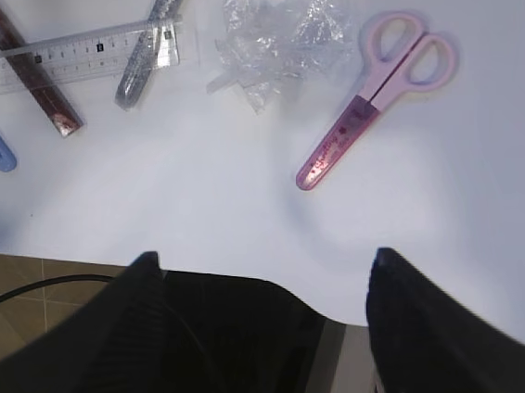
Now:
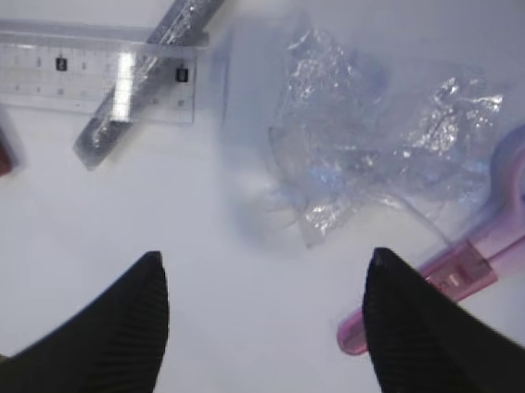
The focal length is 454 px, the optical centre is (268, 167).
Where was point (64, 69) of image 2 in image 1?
[102, 49]
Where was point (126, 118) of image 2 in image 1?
[141, 70]
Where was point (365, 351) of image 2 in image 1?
[316, 185]
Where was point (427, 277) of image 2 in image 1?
[337, 123]
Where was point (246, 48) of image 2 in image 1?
[204, 15]
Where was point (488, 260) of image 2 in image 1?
[370, 102]
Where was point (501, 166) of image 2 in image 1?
[363, 44]
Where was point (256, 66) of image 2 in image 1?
[212, 23]
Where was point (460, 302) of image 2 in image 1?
[365, 138]
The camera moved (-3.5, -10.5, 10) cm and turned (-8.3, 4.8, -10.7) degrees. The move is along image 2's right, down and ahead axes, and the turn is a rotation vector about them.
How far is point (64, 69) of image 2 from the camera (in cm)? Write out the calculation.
In image 1: (102, 49)
Lens distortion: small
With the camera's turn undone = (102, 49) rotated by (8.3, -4.8, 10.7) degrees = (81, -66)
Shift in y = -66 - 69 = -135 px
Pixels from centre = -66 - 167 = -233 px
Depth = (focal length * move down - pixels from centre * move ahead) / shift = (454 * (-10.5) - (-233) * 10) / (-135) = (-4767 - (-2330)) / (-135) = -2437 / (-135) = 18.1 cm
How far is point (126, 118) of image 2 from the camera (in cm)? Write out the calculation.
In image 1: (141, 70)
Lens distortion: small
With the camera's turn undone = (141, 70) rotated by (8.3, -4.8, 10.7) degrees = (120, -33)
Shift in y = -33 - 118 = -151 px
Pixels from centre = -33 - 167 = -200 px
Depth = (focal length * move down - pixels from centre * move ahead) / shift = (454 * (-10.5) - (-200) * 10) / (-151) = (-4767 - (-2000)) / (-151) = -2767 / (-151) = 18.3 cm
